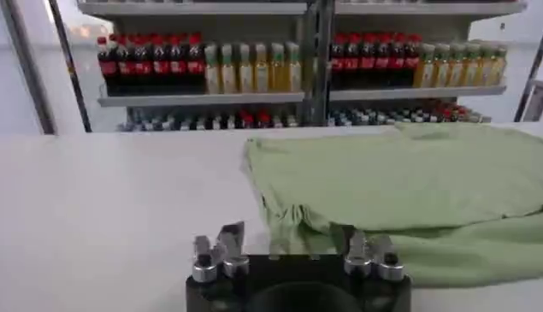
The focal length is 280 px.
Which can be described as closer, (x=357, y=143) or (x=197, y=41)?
(x=357, y=143)

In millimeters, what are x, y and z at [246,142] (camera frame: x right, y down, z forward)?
(-44, -24, 506)

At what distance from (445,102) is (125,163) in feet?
5.54

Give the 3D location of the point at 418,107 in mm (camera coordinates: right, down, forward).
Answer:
(826, -274, 1580)

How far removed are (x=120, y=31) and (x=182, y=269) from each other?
5.054 feet

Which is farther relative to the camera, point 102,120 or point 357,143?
point 102,120

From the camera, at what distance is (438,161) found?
1.444 ft

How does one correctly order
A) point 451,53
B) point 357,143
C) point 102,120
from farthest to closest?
1. point 102,120
2. point 451,53
3. point 357,143

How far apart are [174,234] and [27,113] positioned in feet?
6.70

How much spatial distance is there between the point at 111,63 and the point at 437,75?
4.790 feet

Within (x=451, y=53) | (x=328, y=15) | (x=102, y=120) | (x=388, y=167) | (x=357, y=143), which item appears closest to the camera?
(x=388, y=167)

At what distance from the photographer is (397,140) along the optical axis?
20.62 inches

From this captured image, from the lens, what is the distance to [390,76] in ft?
4.36

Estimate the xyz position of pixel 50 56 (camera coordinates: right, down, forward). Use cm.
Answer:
(-132.6, -59.6, 169.2)

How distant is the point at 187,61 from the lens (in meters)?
1.21

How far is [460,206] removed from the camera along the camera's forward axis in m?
0.32

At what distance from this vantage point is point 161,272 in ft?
0.80

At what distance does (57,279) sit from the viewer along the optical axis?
0.24 metres

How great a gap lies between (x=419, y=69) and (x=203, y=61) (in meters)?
1.00

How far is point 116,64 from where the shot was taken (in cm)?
117.9

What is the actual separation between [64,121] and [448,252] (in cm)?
220.2

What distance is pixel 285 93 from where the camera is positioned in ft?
4.17

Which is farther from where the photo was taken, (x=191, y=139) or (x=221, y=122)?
(x=221, y=122)
